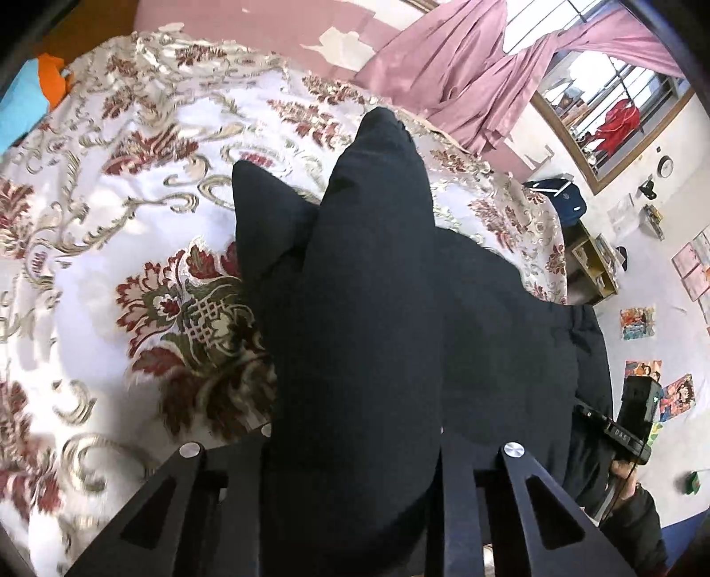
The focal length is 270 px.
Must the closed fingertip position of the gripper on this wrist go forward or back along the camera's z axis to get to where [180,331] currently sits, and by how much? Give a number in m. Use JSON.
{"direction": "forward", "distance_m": 0.023}

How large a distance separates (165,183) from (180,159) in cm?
5.1

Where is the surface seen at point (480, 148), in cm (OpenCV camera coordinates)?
(59.6, -73.9, 100.5)

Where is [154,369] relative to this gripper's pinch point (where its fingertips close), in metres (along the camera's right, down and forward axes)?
(-0.120, 0.003, 0.003)

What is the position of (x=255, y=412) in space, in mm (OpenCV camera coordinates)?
(-59, 64, 154)

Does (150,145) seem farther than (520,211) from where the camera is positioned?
No

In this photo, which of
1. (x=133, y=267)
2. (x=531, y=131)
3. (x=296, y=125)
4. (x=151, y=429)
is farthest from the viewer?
(x=531, y=131)

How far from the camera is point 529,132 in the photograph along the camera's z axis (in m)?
0.925

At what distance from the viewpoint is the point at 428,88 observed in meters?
0.801

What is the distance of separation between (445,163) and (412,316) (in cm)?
88.4

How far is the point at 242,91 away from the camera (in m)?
0.334

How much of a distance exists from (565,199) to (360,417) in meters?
1.588

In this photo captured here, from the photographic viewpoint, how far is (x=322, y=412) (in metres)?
0.072

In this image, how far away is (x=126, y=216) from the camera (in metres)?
0.167

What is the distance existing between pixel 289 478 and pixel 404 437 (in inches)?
1.38

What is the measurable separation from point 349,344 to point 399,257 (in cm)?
3.7

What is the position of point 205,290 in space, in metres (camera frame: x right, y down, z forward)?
(-0.103, -0.013, 0.174)

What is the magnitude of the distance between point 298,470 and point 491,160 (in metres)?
1.485

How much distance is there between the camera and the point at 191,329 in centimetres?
15.8

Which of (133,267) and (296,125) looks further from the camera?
(296,125)

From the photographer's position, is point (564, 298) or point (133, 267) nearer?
point (133, 267)

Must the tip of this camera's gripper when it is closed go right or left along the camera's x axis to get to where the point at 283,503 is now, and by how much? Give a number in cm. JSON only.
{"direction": "left", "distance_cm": 1.9}

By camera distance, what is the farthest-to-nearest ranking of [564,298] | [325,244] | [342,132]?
[564,298], [342,132], [325,244]

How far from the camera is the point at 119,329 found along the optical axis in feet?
0.421

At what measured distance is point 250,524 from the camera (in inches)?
1.77

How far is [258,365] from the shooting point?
169mm

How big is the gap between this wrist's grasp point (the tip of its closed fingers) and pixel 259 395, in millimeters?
68
